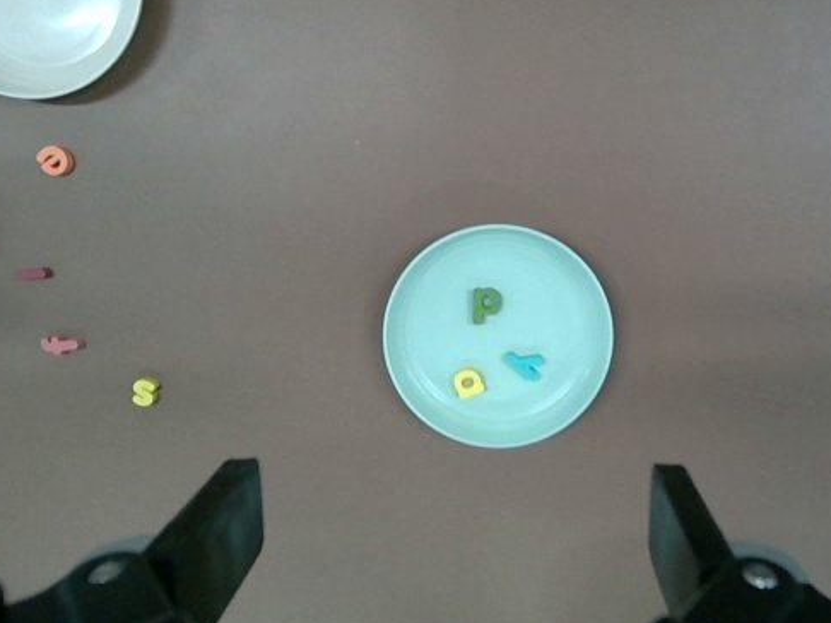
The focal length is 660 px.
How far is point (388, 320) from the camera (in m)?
0.571
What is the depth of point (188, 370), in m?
0.608
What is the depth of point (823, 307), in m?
0.586
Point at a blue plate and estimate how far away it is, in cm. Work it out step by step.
Pixel: (498, 336)
Opposite edges: (418, 255), (577, 415)
Apparent size = √((577 - 418)² + (415 - 255)²) = 226 px
Real size ≈ 19.7 cm
Depth = focal length · real size / apparent size = 660 · 19.7 / 226 = 57.5 cm
